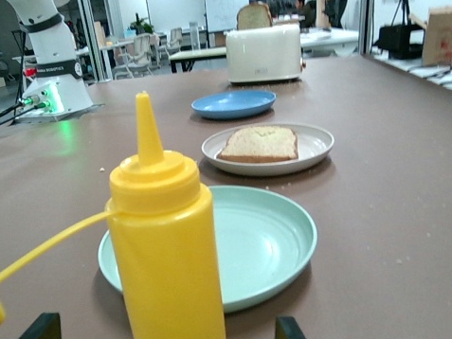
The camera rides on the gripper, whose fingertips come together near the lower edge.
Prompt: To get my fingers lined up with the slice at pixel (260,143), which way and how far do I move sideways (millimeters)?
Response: 114 millimeters to the right to line up with the slice at pixel (260,143).

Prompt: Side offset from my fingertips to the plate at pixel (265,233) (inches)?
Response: 3 inches to the right or so.

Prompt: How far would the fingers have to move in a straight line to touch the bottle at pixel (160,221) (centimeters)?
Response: Distance is 5 centimeters.

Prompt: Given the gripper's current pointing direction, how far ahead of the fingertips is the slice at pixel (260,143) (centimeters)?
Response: Approx. 41 centimeters.

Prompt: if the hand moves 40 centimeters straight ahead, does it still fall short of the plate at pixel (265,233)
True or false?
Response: false

